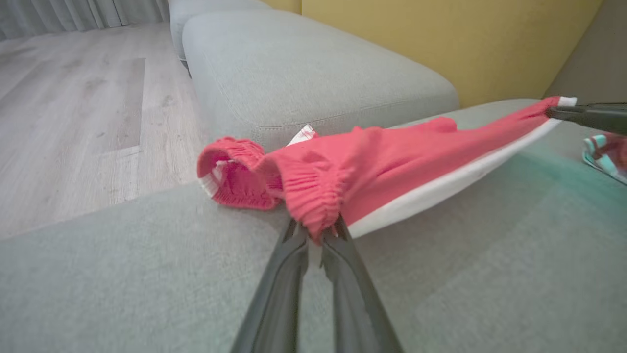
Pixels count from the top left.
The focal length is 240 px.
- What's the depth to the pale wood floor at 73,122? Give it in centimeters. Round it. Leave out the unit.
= 101
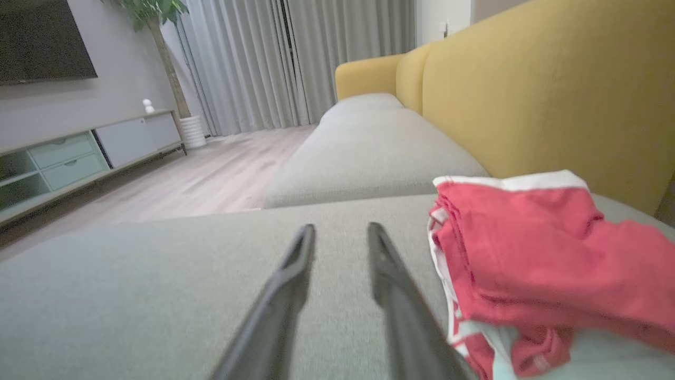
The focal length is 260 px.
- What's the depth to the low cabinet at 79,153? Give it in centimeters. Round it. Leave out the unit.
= 179
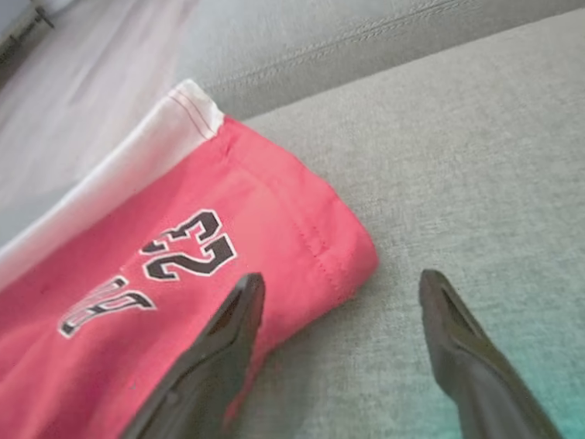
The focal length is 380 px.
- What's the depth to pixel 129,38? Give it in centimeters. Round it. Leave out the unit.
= 181
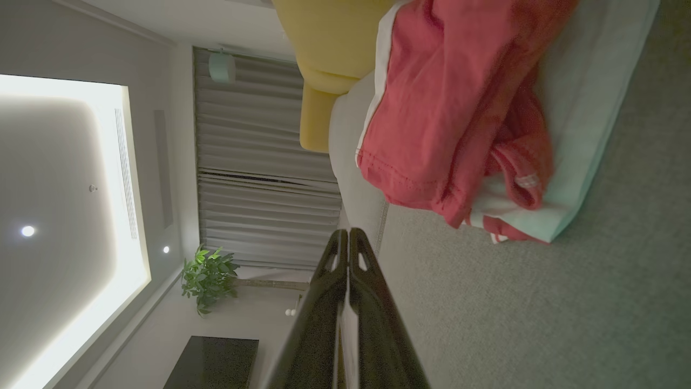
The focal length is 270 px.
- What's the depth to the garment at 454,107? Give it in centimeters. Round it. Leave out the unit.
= 12
